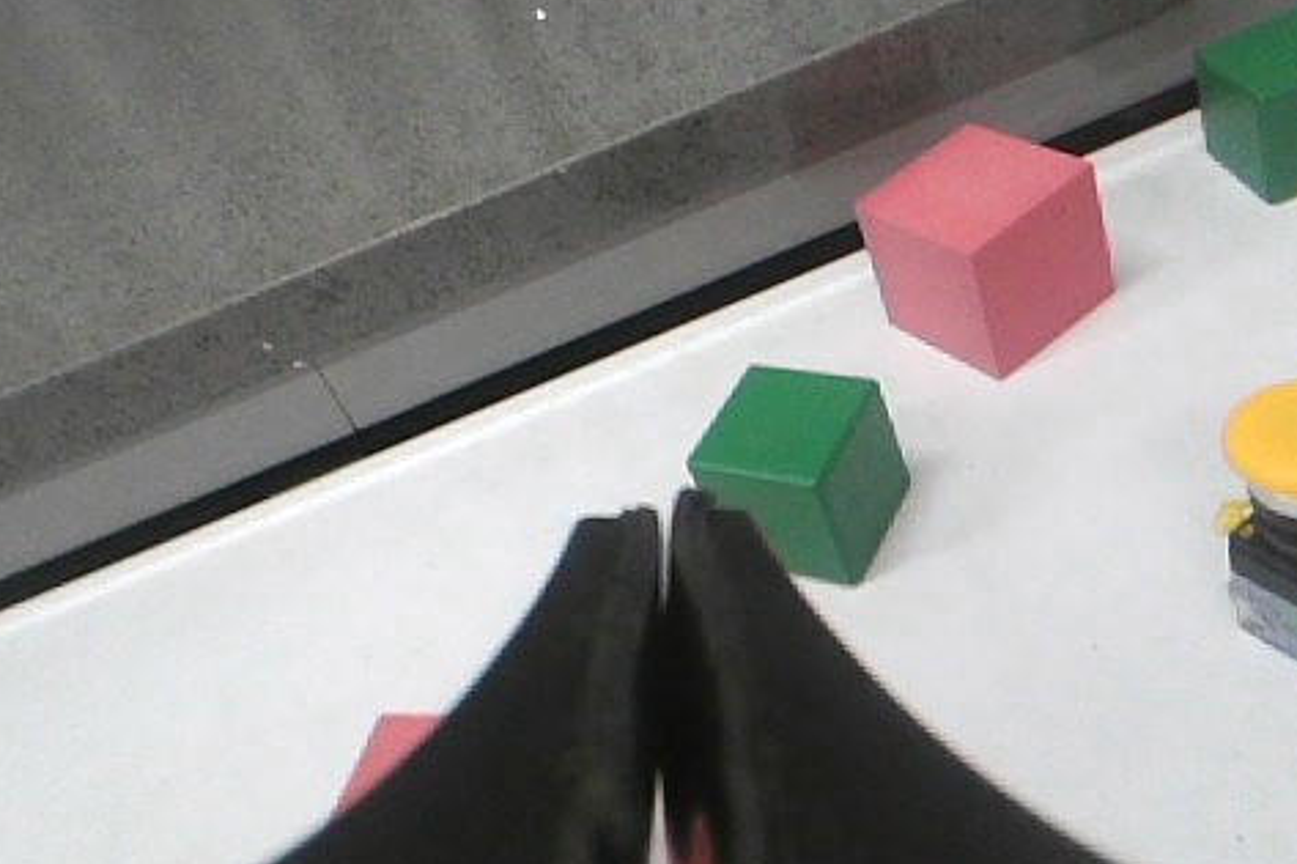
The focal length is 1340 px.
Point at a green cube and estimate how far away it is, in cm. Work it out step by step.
Location: (802, 448)
Opposite edges: (715, 415), (895, 509)
Size in the image = sqrt((895 - 715)**2 + (509 - 415)**2) = 203 px
True size ~ 6.7 cm
Distance = focal length * true size / size in the image = 1340 * 6.7 / 203 = 44.2 cm
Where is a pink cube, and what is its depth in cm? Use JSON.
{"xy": [983, 234], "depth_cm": 45.8}
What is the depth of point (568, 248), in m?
0.544
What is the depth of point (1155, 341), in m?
0.476
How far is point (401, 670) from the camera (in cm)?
47.7
